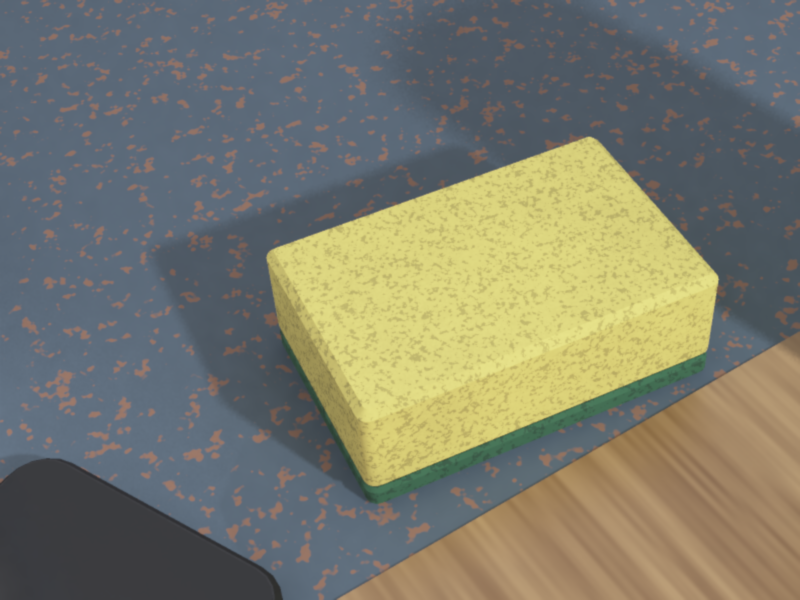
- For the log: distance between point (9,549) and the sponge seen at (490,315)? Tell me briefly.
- Close to 12.0 centimeters.
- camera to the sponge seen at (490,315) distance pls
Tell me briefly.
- Around 31.8 centimeters.
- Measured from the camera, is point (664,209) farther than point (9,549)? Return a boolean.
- True
